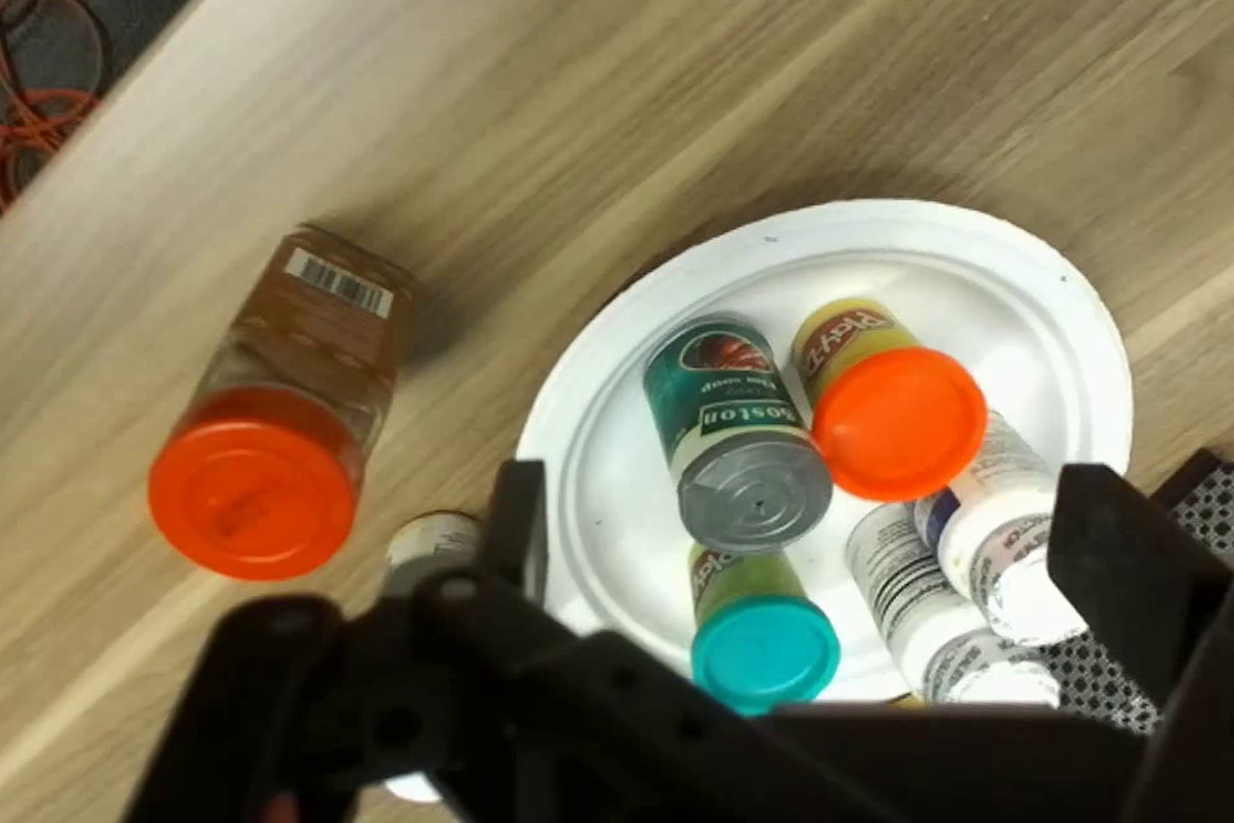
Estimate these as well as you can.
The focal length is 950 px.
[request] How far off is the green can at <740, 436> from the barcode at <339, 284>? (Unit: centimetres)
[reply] 12.0 centimetres.
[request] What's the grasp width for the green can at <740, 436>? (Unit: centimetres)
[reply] 4.1 centimetres.
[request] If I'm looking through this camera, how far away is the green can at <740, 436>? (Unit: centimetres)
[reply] 26.2 centimetres.
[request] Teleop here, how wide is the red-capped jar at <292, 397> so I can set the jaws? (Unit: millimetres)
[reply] 42 millimetres.
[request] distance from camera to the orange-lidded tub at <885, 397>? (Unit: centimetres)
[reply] 27.0 centimetres.
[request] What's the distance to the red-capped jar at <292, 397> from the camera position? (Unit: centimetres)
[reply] 21.0 centimetres.
